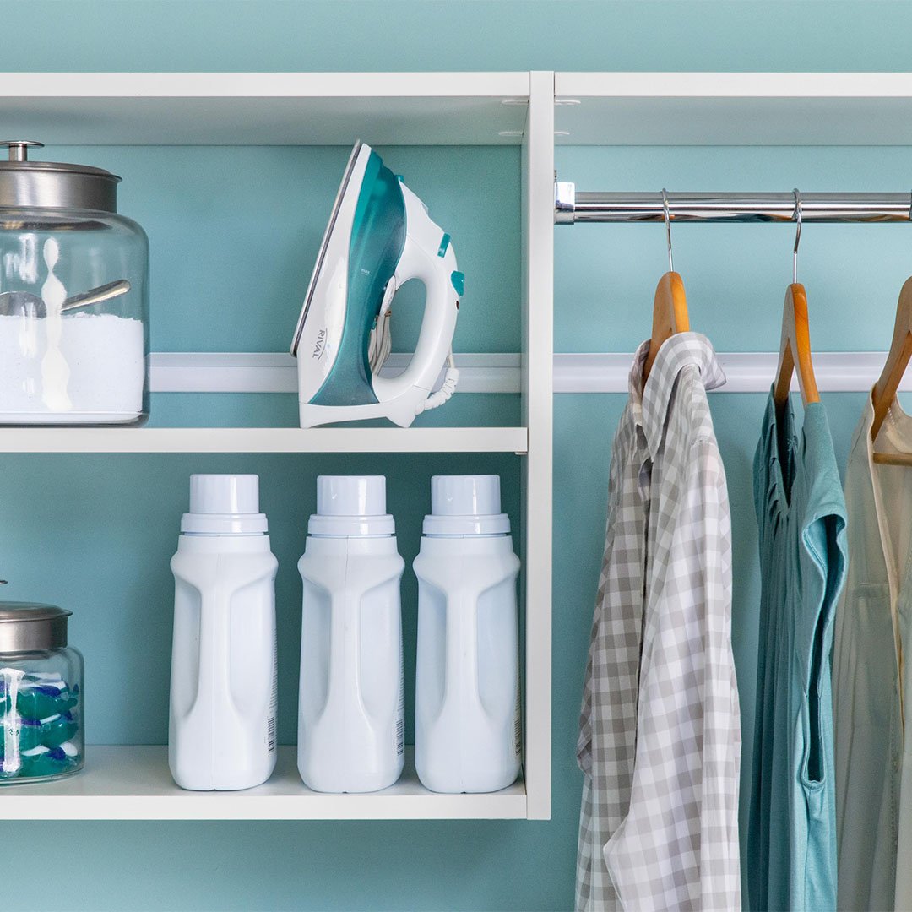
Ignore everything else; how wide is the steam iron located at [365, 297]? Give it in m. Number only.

0.13

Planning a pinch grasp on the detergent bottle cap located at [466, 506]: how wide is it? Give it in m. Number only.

0.07

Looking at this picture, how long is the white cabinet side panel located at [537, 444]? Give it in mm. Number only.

639

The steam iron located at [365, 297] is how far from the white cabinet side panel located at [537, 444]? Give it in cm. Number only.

20

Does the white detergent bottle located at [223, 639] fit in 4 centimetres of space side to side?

No

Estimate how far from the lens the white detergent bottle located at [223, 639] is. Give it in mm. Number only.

1339

